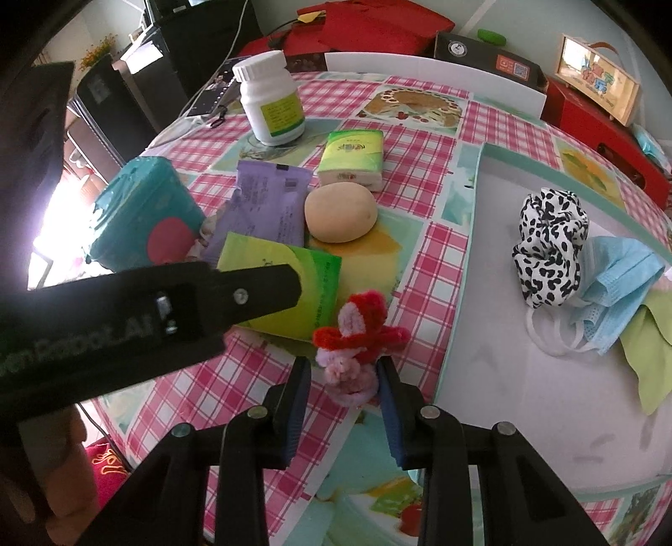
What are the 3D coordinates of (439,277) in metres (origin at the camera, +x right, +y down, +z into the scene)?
(0.059, -0.011, 0.148)

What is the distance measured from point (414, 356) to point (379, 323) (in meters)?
0.039

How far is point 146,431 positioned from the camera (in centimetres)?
12.3

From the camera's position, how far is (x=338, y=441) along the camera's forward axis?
0.119 meters

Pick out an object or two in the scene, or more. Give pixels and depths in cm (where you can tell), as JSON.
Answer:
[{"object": "green cloth", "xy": [646, 353]}, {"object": "black-and-white scrunchie", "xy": [549, 248], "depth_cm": 10.2}, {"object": "blue face mask", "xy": [618, 290]}]

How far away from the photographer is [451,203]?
171 millimetres

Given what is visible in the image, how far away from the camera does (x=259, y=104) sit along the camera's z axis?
0.186 metres

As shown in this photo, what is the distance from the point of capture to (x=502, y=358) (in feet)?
0.392

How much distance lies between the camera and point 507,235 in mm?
151

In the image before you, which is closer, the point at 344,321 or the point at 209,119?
the point at 344,321

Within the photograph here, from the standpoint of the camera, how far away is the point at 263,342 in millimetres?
148

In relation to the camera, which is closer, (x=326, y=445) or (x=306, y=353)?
(x=326, y=445)

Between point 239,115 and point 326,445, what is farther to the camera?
point 239,115

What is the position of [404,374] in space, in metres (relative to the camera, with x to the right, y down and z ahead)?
(0.034, 0.042, 0.129)

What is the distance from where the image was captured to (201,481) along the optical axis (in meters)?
0.050

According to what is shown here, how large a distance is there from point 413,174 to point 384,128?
0.281 ft

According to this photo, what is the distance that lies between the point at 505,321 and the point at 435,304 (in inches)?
1.75

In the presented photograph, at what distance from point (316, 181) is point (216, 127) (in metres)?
0.241
